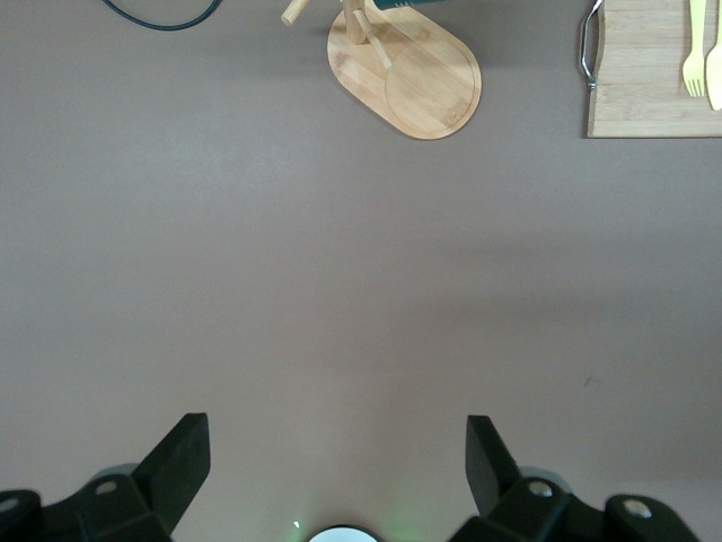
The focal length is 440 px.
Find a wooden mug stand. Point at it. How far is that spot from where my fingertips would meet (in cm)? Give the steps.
Where the fingertips would meet: at (337, 441), depth ≈ 16.4 cm
Wooden mug stand: at (420, 90), depth ≈ 58.5 cm
Ahead = object depth - fingertip depth = 58.5 - 16.4 = 42.1 cm
Right of the fingertips ≈ 8.5 cm
Down from the fingertips ≈ -31.0 cm
Straight-line distance = √(ahead² + right² + down²) = √(42.1² + 8.5² + (-31.0)²) = 53.0 cm
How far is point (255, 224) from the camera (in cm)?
62.9
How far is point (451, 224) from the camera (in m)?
0.626
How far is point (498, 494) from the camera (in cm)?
11.5
